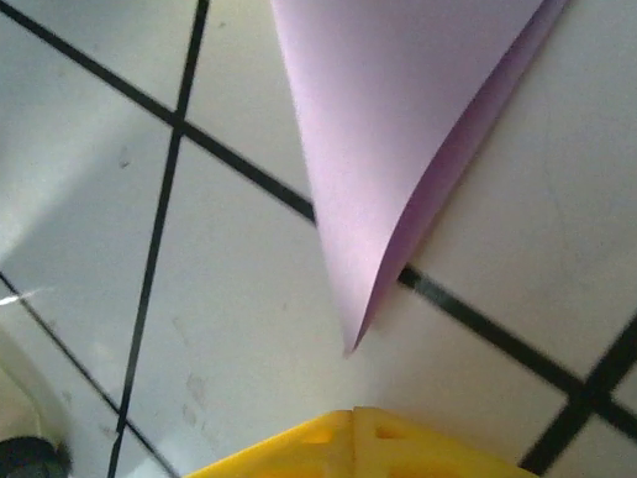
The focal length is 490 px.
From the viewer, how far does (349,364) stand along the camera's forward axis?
9.5 centimetres

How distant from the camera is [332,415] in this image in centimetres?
8.5

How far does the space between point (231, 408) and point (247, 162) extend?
0.201ft

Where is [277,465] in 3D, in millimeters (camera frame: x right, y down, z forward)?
(-6, 33, 70)

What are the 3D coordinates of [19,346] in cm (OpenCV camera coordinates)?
(-12.0, 4.3, 19.8)

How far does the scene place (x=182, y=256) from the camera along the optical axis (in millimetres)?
121

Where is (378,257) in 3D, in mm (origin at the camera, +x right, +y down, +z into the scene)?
(11, 3, 85)

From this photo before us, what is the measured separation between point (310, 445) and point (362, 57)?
0.06 m

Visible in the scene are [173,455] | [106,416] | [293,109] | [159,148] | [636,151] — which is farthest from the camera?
[106,416]

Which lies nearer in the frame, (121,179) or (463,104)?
(463,104)

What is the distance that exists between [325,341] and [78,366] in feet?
0.37

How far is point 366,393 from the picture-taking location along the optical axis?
9.4 centimetres

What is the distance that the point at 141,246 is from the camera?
0.432ft

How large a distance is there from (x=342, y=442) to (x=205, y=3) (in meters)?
0.09

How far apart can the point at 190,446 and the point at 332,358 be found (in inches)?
2.51

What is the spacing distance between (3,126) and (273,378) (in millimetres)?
133

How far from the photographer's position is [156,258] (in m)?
0.13

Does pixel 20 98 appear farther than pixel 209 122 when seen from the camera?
Yes

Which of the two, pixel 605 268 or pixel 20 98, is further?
pixel 20 98

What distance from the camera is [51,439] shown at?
0.639ft

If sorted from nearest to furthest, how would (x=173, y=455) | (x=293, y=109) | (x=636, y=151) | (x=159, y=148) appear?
1. (x=636, y=151)
2. (x=293, y=109)
3. (x=159, y=148)
4. (x=173, y=455)

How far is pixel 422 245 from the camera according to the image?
82 millimetres

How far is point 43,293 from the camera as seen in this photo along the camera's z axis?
0.574ft
